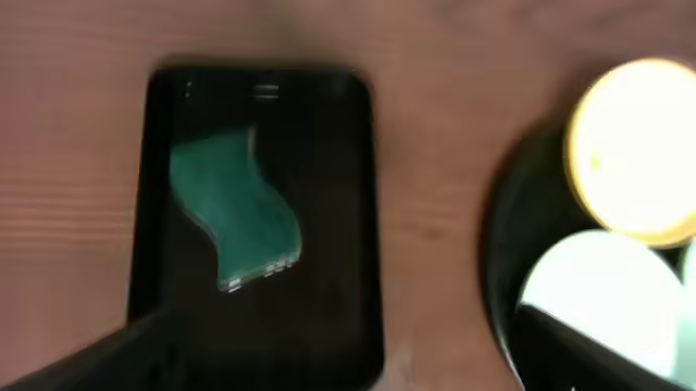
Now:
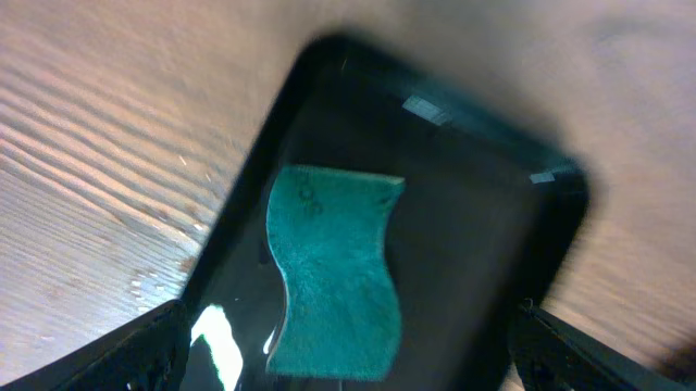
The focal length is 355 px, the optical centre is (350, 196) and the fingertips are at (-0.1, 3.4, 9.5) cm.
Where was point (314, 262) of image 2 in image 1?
[219, 203]
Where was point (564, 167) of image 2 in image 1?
[346, 77]
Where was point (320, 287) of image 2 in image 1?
[229, 217]
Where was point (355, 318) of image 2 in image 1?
[261, 226]
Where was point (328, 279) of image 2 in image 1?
[233, 209]
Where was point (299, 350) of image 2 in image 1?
[235, 264]
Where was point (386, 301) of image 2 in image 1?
[279, 205]
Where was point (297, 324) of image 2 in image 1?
[225, 247]
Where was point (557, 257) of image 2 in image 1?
[369, 128]
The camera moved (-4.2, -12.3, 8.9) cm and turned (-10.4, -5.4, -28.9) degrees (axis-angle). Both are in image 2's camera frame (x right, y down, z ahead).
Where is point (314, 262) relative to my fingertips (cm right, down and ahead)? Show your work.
In image 1: (219, 203)
Lens distortion: small
Without the rotation = (219, 203) rotated by (10.4, 5.4, 28.9) degrees = (280, 85)
Parallax in y = 85 - 262 = -177 px
Pixels from centre = 85 - 196 = -111 px
Depth = (focal length * move down - pixels from centre * move ahead) / parallax = (355 * (-12.3) - (-111) * 8.9) / (-177) = (-4366.5 - (-987.9)) / (-177) = -3378.6 / (-177) = 19.1 cm
Right of the camera = (x - centre x) * depth / focal length = (314 - 350) * 19.1 / 355 = -1.9 cm
Down from the camera = (y - centre y) * depth / focal length = (262 - 196) * 19.1 / 355 = 3.6 cm
From the fingertips = (right, down, depth) - fingertips = (-1.9, 3.6, 19.1) - (-0.1, 3.4, 9.5) = (-1.8, 0.2, 9.6) cm
Is that point where the fingertips would close? no
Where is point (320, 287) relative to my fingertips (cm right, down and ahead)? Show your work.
In image 1: (229, 217)
Lens distortion: small
Without the rotation = (229, 217) rotated by (10.4, 5.4, 28.9) degrees = (283, 103)
Parallax in y = 103 - 287 = -184 px
Pixels from centre = 103 - 196 = -93 px
Depth = (focal length * move down - pixels from centre * move ahead) / parallax = (355 * (-12.3) - (-93) * 8.9) / (-184) = (-4366.5 - (-827.7)) / (-184) = -3538.8 / (-184) = 19.2 cm
Right of the camera = (x - centre x) * depth / focal length = (320 - 350) * 19.2 / 355 = -1.6 cm
Down from the camera = (y - centre y) * depth / focal length = (287 - 196) * 19.2 / 355 = 4.9 cm
From the fingertips = (right, down, depth) - fingertips = (-1.6, 4.9, 19.2) - (-0.1, 3.4, 9.5) = (-1.5, 1.5, 9.7) cm
Is that point where the fingertips would close? no
